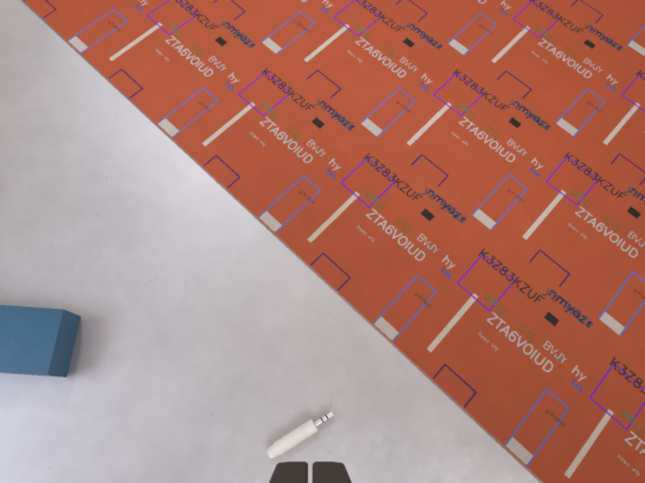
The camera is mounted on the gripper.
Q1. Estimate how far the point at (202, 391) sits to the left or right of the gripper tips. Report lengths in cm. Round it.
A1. Left 7 centimeters

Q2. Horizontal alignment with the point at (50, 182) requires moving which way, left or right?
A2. Left

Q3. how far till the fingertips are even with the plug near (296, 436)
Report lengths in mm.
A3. 166 millimeters

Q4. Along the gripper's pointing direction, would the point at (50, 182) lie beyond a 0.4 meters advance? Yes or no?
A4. No

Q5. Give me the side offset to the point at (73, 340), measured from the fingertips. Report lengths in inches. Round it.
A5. Left 6 inches

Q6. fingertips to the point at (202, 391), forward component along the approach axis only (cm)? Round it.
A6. 19 centimeters

